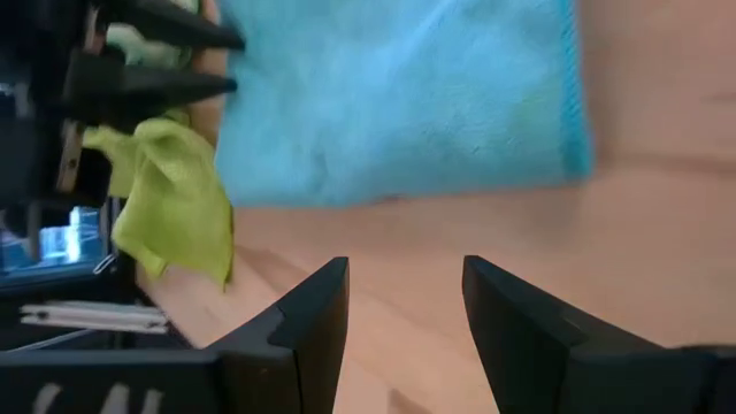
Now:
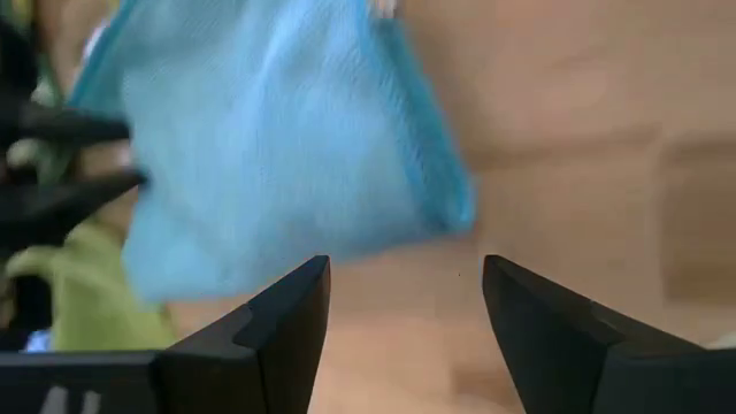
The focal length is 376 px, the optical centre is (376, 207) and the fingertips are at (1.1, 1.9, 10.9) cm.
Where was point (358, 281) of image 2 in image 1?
[456, 210]
